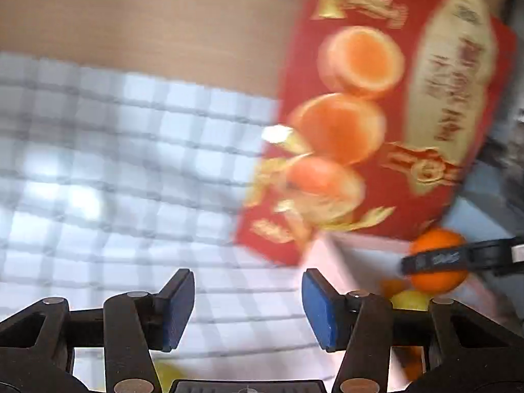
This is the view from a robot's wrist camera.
Q: Do you know how wide the orange at (343, 129) is? In cm, please. Tell me briefly.
A: Maybe 6.7 centimeters.
Q: Which is closer to where the photo was taken from, the orange at (343, 129) or the cloth at (27, 180)? Tell me briefly.
A: The cloth, I think.
Q: How far off is the cloth at (27, 180) from the orange at (343, 129)? In cm, please. Answer in a sentence.
A: It's about 31.2 centimeters.
